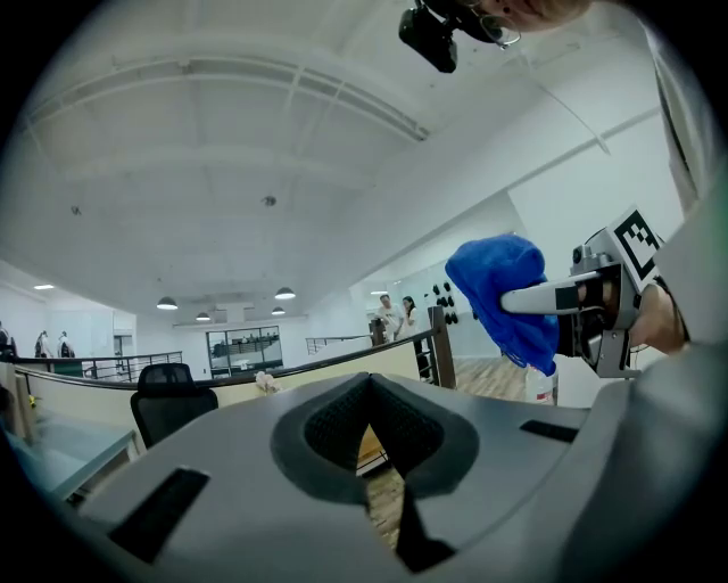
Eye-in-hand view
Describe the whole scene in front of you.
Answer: Grey gripper parts with dark pads fill the bottom of the view, and on the right a hand-held device with a black-and-white marker grips a blue cloth. Behind them is a large white room with hanging lamps, a black office chair and a curved railing. Two people stand in the background, and part of someone wearing head-mounted gear shows at the top.
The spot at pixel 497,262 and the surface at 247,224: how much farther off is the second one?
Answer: 9 ft
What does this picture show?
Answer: It shows a fisheye view past a gripper into a bright white room, where a person's hand is working another gripping device that holds a blue cloth.
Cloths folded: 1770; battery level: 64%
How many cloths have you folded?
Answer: I have folded 1770 cloths.
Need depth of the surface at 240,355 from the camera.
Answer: 17 ft
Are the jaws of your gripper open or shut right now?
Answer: My gripper is open, with a gap visible between its jaws.
